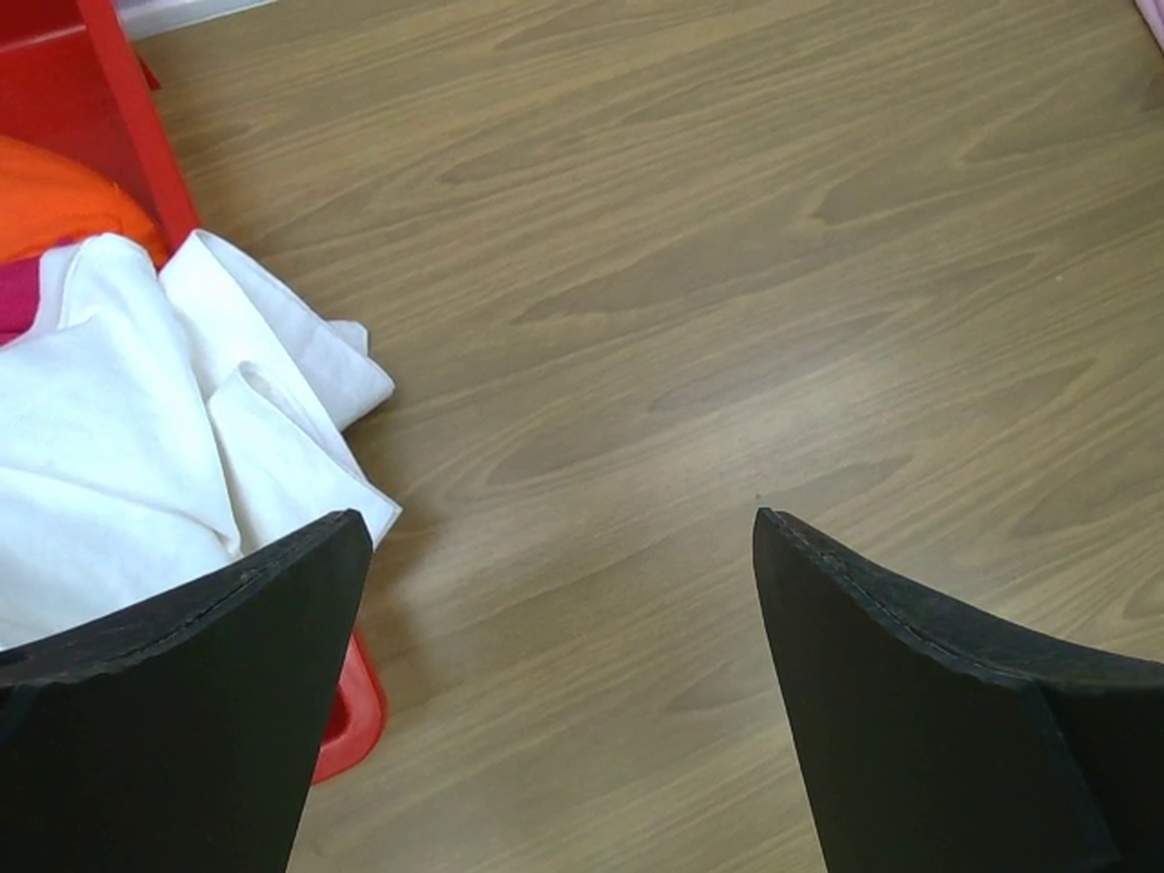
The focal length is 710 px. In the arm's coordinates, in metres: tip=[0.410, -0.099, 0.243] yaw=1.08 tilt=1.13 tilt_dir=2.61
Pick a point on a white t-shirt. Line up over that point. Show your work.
White t-shirt: at (128, 419)
Where the gripper would land: (543, 579)
Gap right in the image ≈ -0.154 m
Gap up in the image ≈ 0.052 m
Image right, in the arm's axes = (cos(yaw), sin(yaw)) = (cos(1.08), sin(1.08)) = (0.471, 0.882)
Image up, in the arm's axes = (-sin(yaw), cos(yaw)) = (-0.882, 0.471)
Move = gap right * image right + gap up * image up = -0.154 * (0.471, 0.882) + 0.052 * (-0.882, 0.471) = (-0.118, -0.111) m
New position = tip + move = (0.410, -0.099) + (-0.118, -0.111) = (0.292, -0.210) m
Length of the move = sqrt((-0.118)^2 + (-0.111)^2) = 0.162 m
Lined up to begin with (within 0.02 m)? 0.162 >= 0.02, so no
